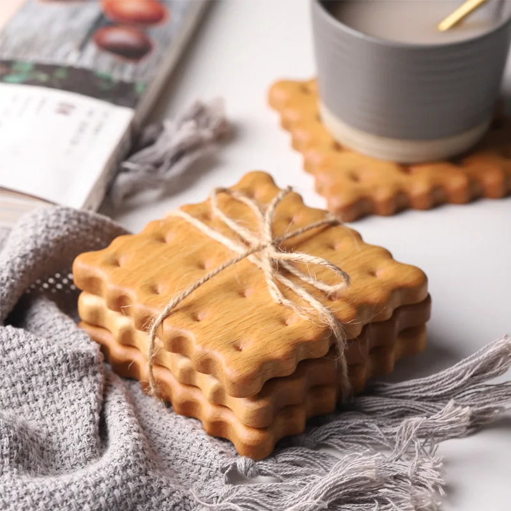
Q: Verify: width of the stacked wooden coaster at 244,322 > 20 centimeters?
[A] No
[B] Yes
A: A
